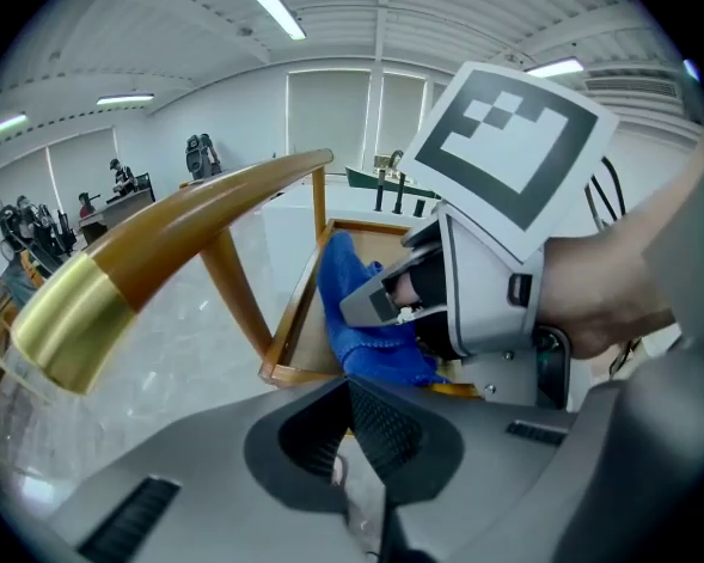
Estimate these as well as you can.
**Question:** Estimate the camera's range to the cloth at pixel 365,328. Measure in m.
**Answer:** 0.141 m.

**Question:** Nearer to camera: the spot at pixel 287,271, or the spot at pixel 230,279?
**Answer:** The spot at pixel 230,279.

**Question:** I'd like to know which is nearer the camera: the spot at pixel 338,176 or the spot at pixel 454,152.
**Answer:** The spot at pixel 454,152.

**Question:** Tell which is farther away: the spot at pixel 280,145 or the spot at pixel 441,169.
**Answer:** The spot at pixel 280,145.

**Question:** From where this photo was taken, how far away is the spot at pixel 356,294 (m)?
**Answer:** 0.132 m.

